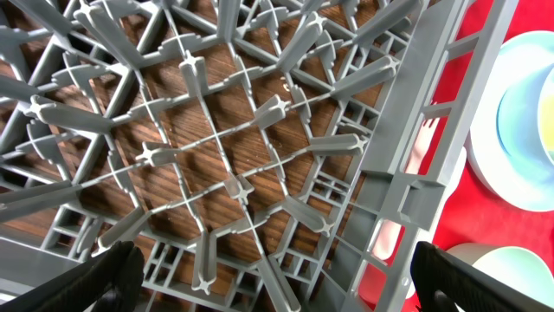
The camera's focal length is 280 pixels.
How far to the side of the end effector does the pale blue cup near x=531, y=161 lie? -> About 24.8cm right.
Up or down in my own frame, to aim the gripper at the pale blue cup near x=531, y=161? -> It's down in the gripper's frame.
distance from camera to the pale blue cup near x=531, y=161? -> The pale blue cup near x=531, y=161 sits about 27.0cm away.
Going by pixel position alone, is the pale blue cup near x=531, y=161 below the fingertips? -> No.
